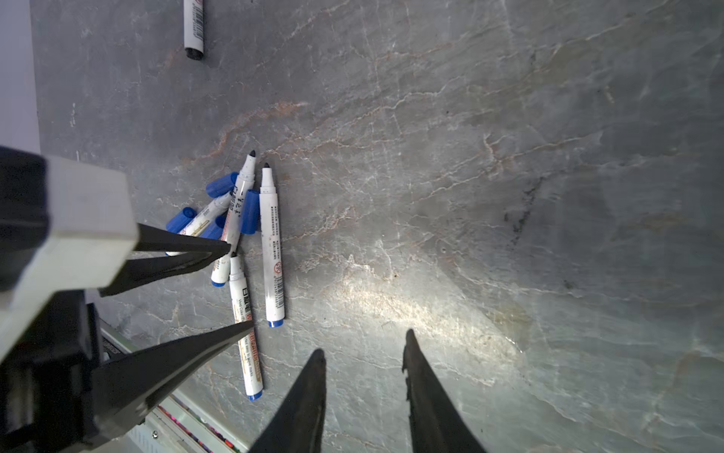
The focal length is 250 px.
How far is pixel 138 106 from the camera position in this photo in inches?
11.54

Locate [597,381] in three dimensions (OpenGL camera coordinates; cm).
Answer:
(11.5, -7.7, -12.7)

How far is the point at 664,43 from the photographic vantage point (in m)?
0.11

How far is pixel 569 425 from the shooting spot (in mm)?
134

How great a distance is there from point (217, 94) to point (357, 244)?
0.608ft

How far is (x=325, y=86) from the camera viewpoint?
18.1 centimetres

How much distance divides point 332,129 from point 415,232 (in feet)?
0.30

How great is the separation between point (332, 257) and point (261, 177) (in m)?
0.09

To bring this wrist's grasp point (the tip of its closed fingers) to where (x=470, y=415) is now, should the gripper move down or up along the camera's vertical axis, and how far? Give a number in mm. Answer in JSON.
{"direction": "down", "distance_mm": 63}

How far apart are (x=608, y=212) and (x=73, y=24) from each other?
24.49 inches

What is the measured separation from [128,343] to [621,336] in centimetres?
52.9

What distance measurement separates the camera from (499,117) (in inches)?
5.34

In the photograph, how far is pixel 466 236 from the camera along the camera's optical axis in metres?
0.15

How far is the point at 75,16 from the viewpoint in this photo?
34.5cm

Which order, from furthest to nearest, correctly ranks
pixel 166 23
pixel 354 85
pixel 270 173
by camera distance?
pixel 166 23
pixel 270 173
pixel 354 85

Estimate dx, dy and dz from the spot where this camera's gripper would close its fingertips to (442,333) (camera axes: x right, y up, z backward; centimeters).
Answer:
(4.9, -1.7, -6.4)

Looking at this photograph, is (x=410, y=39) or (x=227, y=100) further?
(x=227, y=100)

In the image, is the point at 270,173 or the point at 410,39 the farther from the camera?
the point at 270,173

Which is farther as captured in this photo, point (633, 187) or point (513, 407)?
point (513, 407)

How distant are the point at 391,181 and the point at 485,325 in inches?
3.85

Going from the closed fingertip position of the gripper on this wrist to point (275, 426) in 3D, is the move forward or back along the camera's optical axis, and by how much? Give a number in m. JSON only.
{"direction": "back", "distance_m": 0.035}

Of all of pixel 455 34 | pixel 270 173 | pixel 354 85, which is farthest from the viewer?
pixel 270 173

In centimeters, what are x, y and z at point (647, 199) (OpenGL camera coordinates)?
(12.6, 0.8, -11.3)

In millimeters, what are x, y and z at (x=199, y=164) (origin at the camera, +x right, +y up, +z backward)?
(-166, 50, -252)

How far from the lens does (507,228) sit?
13.8 cm

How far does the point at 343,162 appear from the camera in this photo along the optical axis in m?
0.18

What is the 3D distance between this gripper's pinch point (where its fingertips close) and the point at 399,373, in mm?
97
